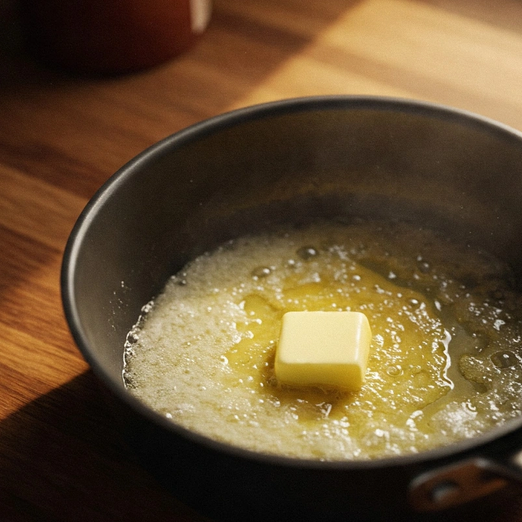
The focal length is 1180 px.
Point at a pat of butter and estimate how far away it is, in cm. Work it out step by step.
Pixel: (323, 349)
Opposite edges: (276, 353), (370, 342)
Size in the image = √((370 - 276)² + (353 - 342)²) = 95 px
Physical size ≈ 3.1 cm
Depth = focal length × physical size / size in the image = 1180 × 3.1 / 95 = 38.5 cm
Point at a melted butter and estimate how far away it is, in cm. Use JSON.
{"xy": [412, 357], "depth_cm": 40.5}
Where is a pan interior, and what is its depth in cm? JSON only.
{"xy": [342, 184], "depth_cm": 45.7}
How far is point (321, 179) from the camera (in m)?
0.456
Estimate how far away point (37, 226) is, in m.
0.465
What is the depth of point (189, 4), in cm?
53.9
